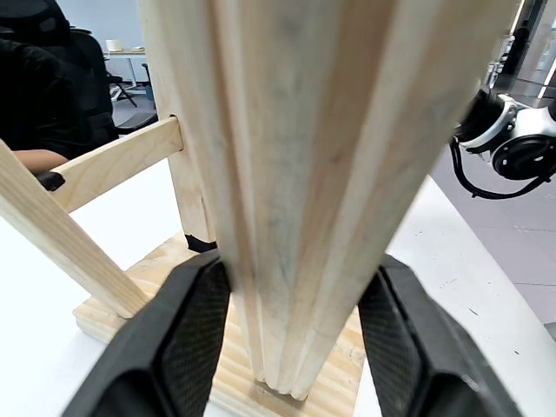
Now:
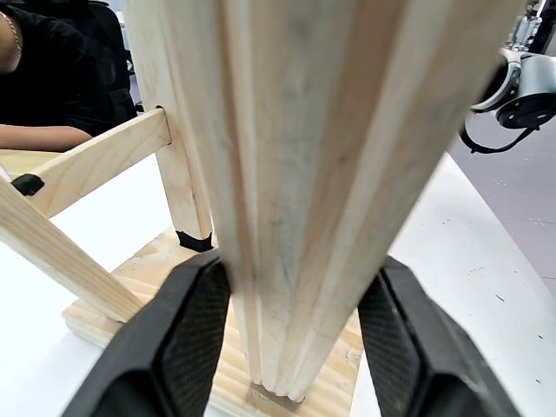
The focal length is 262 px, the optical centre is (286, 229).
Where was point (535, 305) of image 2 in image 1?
[511, 318]
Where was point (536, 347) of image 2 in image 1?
[513, 364]
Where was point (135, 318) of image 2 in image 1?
on the gripper
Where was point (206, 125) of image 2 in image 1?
on the gripper
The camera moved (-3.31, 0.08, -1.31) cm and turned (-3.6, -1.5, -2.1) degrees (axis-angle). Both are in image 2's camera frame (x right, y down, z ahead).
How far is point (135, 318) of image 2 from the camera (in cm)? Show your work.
Same point in image 1: it moves with the camera, so can't triangulate
Depth: about 6.0 cm
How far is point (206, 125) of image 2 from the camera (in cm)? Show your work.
Same point in image 1: it moves with the camera, so can't triangulate
Depth: about 5.3 cm
